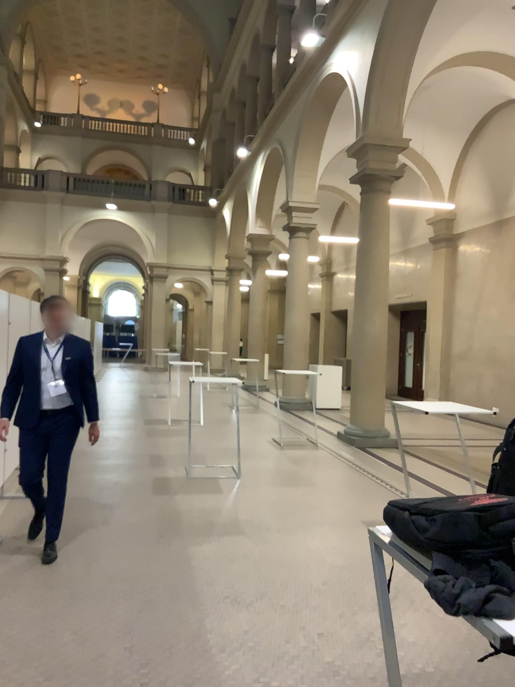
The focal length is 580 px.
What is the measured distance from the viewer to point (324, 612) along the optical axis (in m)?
3.33

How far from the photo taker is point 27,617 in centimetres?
318

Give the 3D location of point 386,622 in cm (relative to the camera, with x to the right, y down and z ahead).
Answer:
(47, 104, 208)

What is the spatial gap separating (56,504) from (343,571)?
2050mm

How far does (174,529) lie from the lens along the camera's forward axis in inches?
181

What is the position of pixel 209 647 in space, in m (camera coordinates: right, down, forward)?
(-0.24, 1.58, 2.94)

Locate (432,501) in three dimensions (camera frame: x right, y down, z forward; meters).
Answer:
(0.41, 0.39, 1.35)

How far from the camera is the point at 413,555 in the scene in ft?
4.20

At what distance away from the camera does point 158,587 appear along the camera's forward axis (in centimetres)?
357

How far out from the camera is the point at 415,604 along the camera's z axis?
139 inches

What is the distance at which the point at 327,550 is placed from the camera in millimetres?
4270

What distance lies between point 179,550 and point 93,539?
675mm

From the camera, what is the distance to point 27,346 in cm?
410

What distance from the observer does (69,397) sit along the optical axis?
4.05 metres
